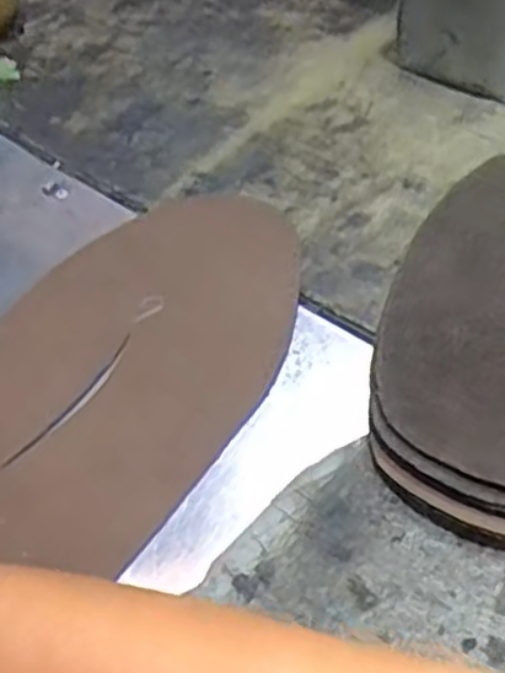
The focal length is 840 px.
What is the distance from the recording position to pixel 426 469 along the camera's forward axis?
0.30m

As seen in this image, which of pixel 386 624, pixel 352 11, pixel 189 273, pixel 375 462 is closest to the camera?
pixel 386 624

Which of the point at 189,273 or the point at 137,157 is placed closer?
the point at 189,273

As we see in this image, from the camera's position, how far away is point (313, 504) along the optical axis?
312 millimetres

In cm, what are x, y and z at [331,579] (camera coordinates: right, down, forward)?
(2.8, 8.6, 29.1)

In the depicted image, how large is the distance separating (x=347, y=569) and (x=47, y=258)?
1.069ft

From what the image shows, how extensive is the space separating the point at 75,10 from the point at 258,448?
49.5 cm

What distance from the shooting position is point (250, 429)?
0.43 meters

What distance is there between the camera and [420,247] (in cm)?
36.2

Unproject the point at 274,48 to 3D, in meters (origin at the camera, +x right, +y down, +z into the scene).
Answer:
(0.017, -0.226, 0.673)

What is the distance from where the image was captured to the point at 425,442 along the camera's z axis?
30.4 cm

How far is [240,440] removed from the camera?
430 millimetres

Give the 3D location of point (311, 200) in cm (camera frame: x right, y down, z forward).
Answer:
(3.9, -8.8, 55.5)

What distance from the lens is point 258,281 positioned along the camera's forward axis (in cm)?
49.3

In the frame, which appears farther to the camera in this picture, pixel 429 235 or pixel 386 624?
pixel 429 235

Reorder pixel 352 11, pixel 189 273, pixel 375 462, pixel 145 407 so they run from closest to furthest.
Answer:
1. pixel 375 462
2. pixel 145 407
3. pixel 189 273
4. pixel 352 11

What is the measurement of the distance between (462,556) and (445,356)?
0.08 metres

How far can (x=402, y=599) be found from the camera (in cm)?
28.5

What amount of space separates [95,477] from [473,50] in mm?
394

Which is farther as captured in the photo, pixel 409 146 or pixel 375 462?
pixel 409 146

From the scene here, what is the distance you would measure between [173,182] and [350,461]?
0.31m

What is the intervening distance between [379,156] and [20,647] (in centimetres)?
44.4

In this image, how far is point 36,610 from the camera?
217 mm
